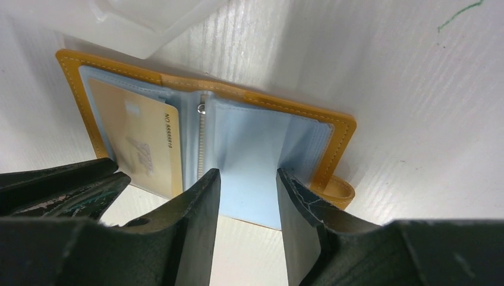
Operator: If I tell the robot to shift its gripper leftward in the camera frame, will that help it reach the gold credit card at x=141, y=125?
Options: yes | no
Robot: yes
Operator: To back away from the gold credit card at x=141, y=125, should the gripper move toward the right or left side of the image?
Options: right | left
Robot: right
